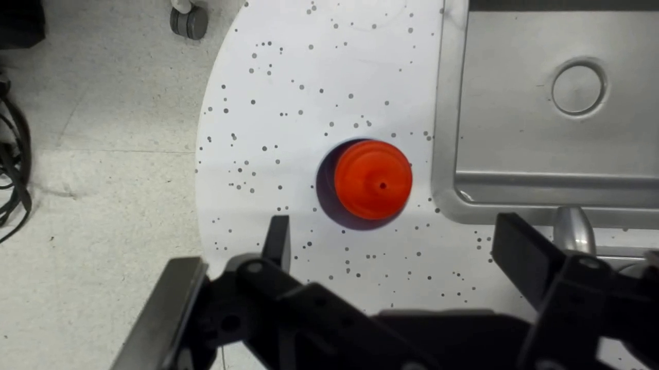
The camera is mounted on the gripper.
In this photo, of the bottle located at (x=373, y=180) and the point at (x=517, y=42), the one closer to the camera is the bottle located at (x=373, y=180).
The point at (x=170, y=257) appears at a camera distance of 85.7 centimeters.
distance from the point at (x=65, y=73) to the bottle located at (x=373, y=180) is roughly 88.3 centimeters
The point at (x=28, y=167) and the point at (x=387, y=105) are 91.3 centimeters apart.
In this image, the depth of the point at (x=441, y=113) is roughly 23.6 centimeters.
Measured point to point, the point at (x=517, y=42) and the point at (x=570, y=95) are 6.0 centimeters apart.
From the lens, the point at (x=387, y=105) is about 23.9 centimeters away.
From where the picture was taken, the point at (x=28, y=167) is about 82.9 centimeters away.
